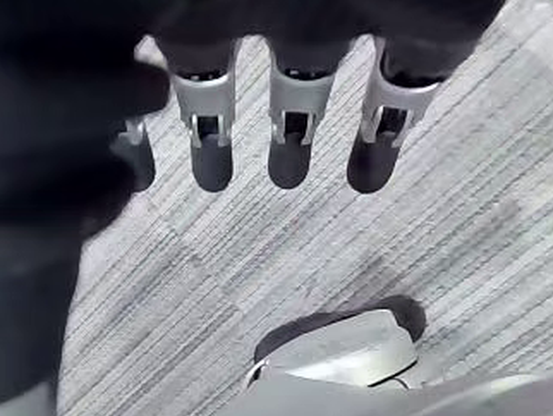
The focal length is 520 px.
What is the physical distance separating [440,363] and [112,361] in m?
0.402

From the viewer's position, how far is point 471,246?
0.560m

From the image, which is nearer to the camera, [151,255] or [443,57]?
[443,57]

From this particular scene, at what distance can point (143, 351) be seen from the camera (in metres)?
0.639

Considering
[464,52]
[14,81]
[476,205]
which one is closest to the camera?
[14,81]

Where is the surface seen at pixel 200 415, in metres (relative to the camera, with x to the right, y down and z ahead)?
(-0.094, 0.260, 0.617)

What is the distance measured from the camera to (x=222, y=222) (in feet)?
2.046

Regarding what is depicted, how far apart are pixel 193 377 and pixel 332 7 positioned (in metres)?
0.602

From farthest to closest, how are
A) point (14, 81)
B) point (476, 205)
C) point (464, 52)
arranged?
point (476, 205) → point (464, 52) → point (14, 81)

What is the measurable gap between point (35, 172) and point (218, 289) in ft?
1.896

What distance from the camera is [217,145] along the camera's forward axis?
0.163 m

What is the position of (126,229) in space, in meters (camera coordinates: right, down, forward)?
(-0.194, 0.027, 0.655)

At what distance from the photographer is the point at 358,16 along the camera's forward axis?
8.2 centimetres

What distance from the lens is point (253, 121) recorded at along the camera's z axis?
62.2cm

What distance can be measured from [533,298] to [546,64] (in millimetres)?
223

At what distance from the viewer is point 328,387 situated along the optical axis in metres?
0.221

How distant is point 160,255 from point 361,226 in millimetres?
245

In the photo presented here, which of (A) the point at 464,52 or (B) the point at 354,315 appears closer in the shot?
(A) the point at 464,52

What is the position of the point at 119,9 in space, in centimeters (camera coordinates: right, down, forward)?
(-1.6, -2.0, 5.4)

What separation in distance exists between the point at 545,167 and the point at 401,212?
13.4cm

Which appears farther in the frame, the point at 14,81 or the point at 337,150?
the point at 337,150

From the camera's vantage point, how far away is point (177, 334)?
0.629 metres

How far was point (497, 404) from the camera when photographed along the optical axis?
0.116m
